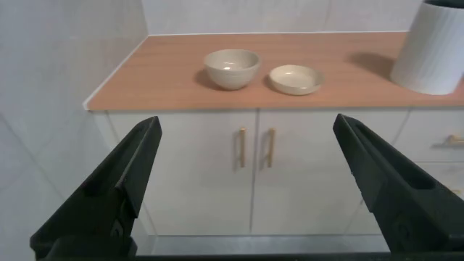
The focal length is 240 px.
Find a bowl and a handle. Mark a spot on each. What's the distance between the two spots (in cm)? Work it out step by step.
Bowl: pixel (235, 73), depth ≈ 52.7 cm
Handle: pixel (271, 130), depth ≈ 60.9 cm
Gap across the image ≈ 15.6 cm
Depth gap = 60.9 − 52.7 = 8.2 cm
Straight-line distance = √(gap across the image² + depth gap²) = √(15.6² + 8.2²) = 17.6 cm
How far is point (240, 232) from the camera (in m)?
0.948
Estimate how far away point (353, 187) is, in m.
0.769
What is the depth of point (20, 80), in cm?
39.4
